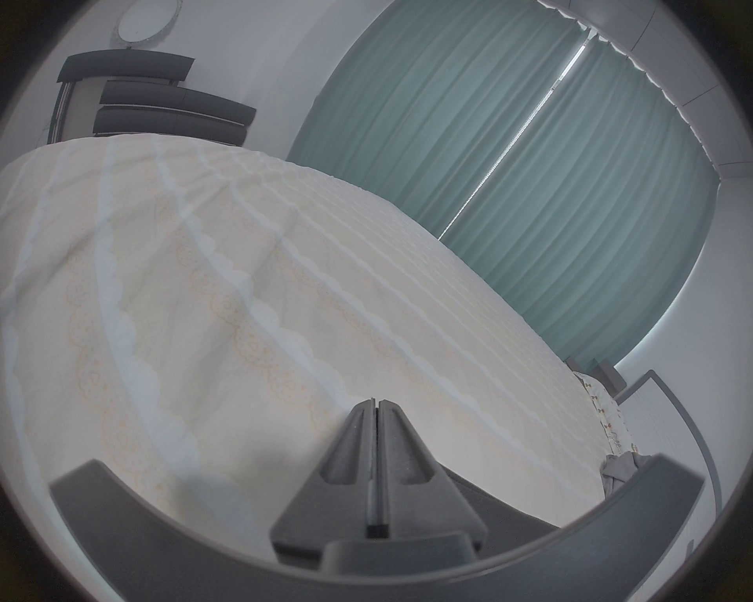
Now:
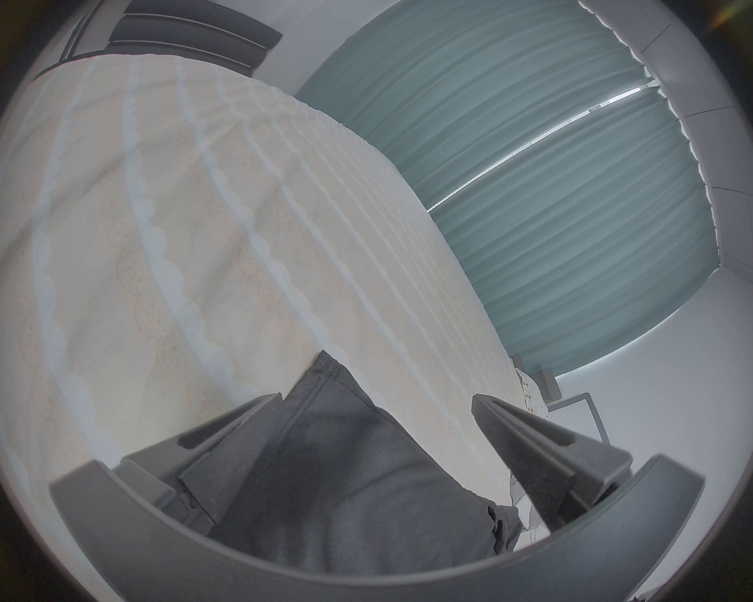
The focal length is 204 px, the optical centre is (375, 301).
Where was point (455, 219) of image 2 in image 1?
[466, 239]
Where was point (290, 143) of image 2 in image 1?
[285, 198]
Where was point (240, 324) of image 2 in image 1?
[249, 436]
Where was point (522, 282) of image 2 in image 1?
[552, 281]
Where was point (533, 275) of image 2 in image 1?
[560, 270]
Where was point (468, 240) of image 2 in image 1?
[485, 256]
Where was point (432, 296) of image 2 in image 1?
[477, 324]
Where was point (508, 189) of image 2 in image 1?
[508, 193]
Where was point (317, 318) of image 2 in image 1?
[360, 398]
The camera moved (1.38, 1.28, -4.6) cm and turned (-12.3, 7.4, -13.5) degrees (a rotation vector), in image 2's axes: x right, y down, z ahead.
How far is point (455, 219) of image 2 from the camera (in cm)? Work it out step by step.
Match in image 1: (466, 239)
Lens distortion: small
With the camera's turn undone = (466, 239) rotated by (12.3, -7.4, 13.5) degrees = (459, 214)
Parallax in y = 214 - 219 = -5 px, too small to triangulate
Depth ≈ 127.7 cm
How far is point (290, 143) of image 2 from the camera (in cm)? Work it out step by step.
Match in image 1: (285, 198)
Lens distortion: too large to triangulate
Depth ≈ 25.8 cm
